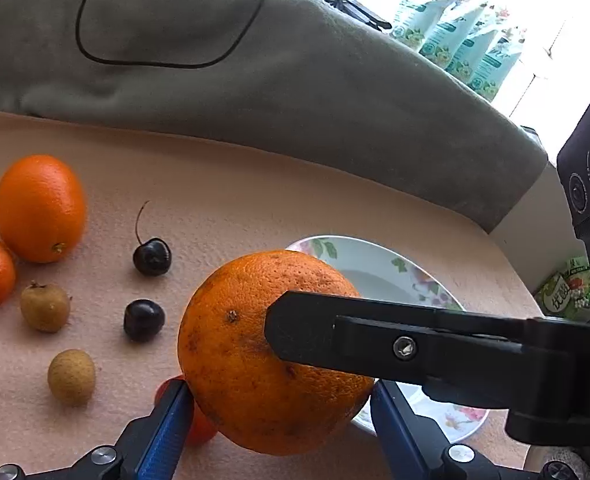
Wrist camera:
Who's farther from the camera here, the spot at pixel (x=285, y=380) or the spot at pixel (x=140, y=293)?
the spot at pixel (x=140, y=293)
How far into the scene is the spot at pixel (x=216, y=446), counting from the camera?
14.7 cm
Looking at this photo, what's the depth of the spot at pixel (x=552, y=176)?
51.4 cm
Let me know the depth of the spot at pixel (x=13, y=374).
12.8 cm
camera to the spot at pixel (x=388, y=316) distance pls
8.1 cm
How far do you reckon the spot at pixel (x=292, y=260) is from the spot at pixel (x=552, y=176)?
62.2 cm
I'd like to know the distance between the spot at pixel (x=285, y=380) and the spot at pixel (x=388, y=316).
3.6 cm
